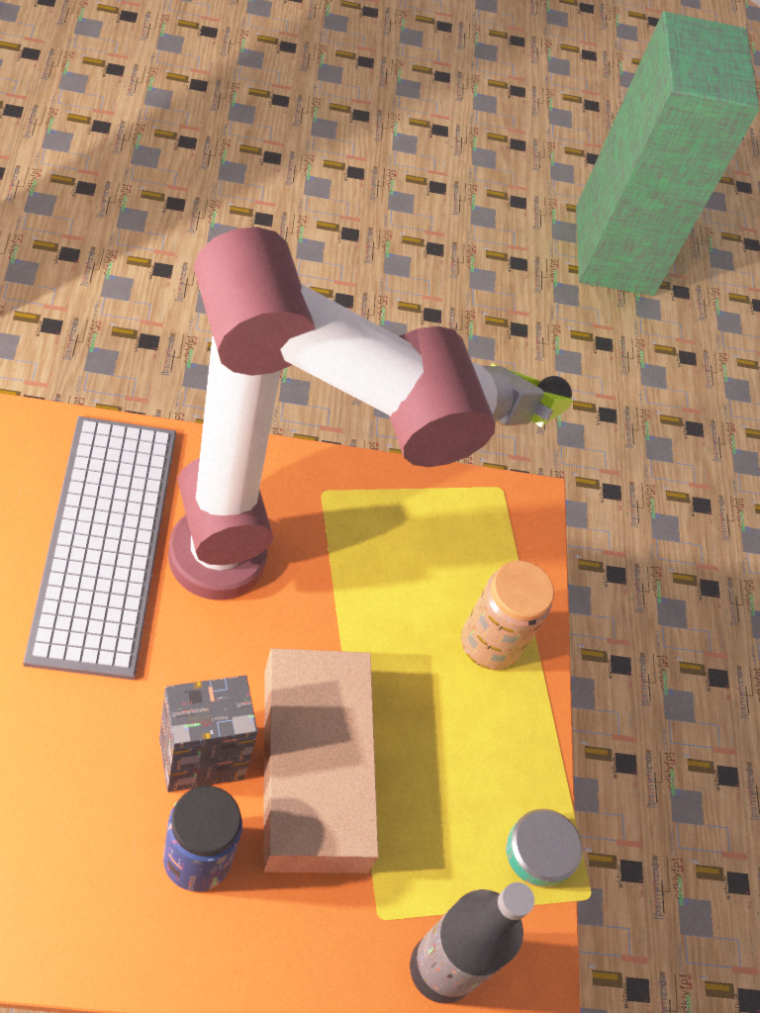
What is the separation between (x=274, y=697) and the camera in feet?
4.776

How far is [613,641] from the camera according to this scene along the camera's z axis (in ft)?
8.051

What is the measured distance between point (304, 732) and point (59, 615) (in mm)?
332

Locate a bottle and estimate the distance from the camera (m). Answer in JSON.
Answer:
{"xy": [470, 943], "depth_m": 1.216}

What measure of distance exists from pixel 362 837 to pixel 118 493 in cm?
54.3

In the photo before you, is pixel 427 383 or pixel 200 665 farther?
pixel 200 665

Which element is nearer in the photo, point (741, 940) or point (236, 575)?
point (236, 575)

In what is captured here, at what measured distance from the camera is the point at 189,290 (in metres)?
2.707

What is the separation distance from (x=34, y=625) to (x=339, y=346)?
0.577 metres

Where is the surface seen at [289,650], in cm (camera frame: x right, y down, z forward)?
(-10.7, 17.0, 149.0)

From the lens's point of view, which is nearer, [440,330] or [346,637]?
[440,330]

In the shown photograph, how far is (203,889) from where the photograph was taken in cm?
138.5

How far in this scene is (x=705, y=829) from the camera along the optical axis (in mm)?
2287

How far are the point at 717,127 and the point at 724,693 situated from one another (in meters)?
1.123

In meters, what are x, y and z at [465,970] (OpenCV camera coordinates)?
(0.085, 0.459, 1.251)

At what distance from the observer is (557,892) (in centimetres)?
146.9

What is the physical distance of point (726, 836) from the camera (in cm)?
228.8

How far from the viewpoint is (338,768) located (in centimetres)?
142.7

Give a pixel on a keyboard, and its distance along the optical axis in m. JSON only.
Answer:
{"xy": [102, 550], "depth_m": 1.573}
